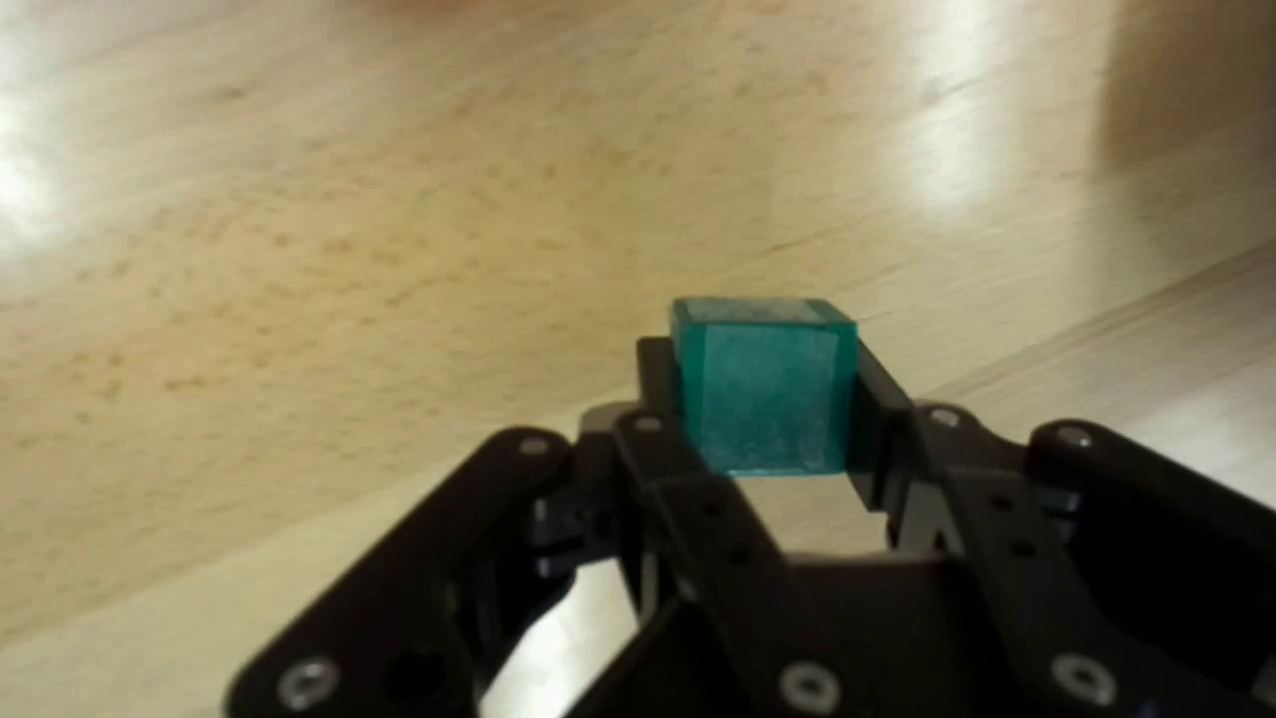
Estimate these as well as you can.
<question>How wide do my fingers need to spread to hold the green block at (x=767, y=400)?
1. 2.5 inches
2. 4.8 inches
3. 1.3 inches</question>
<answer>3</answer>
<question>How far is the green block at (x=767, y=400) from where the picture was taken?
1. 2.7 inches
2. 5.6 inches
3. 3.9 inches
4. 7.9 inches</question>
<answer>2</answer>
